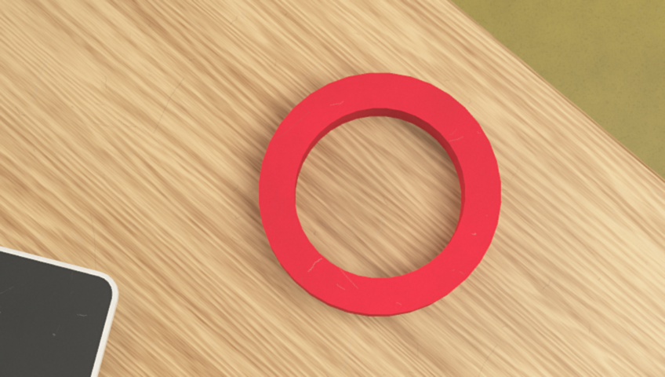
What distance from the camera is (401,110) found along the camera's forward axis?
792 mm

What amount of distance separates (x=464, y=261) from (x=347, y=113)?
8.4 cm

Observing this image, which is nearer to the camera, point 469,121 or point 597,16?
point 469,121

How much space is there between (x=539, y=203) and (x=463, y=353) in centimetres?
7.7

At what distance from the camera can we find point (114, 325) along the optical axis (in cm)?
80.4

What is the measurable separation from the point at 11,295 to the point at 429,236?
0.191 m

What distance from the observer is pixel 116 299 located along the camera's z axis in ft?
2.622

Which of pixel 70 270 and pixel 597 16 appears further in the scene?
pixel 597 16

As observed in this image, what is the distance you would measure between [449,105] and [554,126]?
5.6 centimetres

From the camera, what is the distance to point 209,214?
810mm

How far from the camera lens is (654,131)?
1691mm

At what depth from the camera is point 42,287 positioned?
2.618 ft

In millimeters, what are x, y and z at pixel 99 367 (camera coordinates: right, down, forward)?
(-105, 80, 797)

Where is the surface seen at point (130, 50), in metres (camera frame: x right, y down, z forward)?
(-0.093, -0.064, 0.819)

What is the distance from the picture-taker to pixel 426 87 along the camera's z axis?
0.793 m

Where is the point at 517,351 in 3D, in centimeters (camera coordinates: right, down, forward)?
(8.4, 7.4, 80.4)

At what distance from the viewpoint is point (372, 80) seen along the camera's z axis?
0.794 m

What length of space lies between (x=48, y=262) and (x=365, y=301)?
5.69 inches

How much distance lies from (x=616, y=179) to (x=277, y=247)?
6.31 inches

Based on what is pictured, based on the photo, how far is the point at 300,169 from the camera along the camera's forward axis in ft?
2.661
